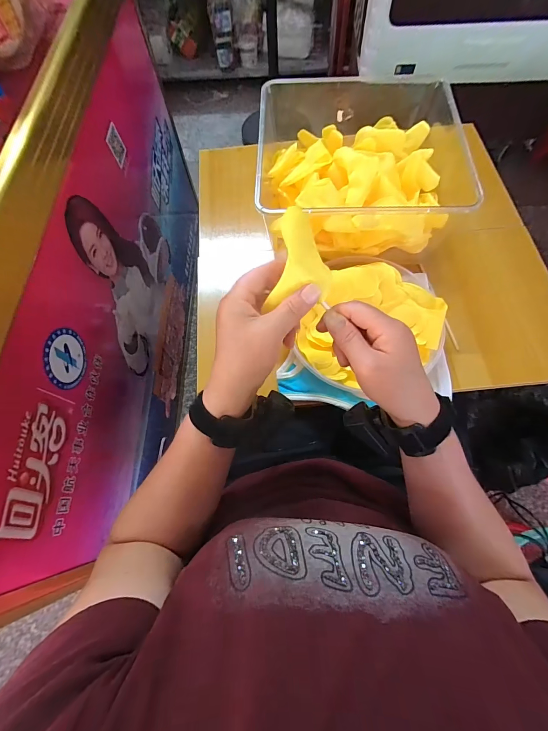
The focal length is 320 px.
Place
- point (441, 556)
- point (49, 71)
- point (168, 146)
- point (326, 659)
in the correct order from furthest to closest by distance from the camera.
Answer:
point (168, 146) > point (49, 71) > point (441, 556) > point (326, 659)

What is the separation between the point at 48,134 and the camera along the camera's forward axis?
1.393 feet

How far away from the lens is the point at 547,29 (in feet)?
2.829

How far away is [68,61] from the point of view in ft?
1.498

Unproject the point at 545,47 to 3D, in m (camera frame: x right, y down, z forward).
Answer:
(0.763, -0.892, 0.894)

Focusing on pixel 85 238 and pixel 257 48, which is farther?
pixel 257 48

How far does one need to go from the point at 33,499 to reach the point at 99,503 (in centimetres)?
15.7

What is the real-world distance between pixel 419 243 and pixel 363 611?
1.643ft

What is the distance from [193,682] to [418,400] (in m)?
0.254

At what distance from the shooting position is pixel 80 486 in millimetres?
504

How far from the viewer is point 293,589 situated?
228 mm

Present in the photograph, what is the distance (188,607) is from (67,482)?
1.168ft

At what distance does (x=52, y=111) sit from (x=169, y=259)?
1.490 feet

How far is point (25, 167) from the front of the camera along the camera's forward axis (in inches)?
15.10

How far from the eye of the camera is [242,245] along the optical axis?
59.0cm

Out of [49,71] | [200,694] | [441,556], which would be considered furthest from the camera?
[49,71]

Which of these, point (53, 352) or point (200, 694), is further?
point (53, 352)

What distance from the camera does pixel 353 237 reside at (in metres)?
0.504

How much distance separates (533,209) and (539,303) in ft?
3.124

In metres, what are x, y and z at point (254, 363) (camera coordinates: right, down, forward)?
(-0.017, -0.001, 0.279)

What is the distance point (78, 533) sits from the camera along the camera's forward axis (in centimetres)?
49.9

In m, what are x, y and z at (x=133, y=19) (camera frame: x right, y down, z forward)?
(-0.296, -0.727, 0.670)
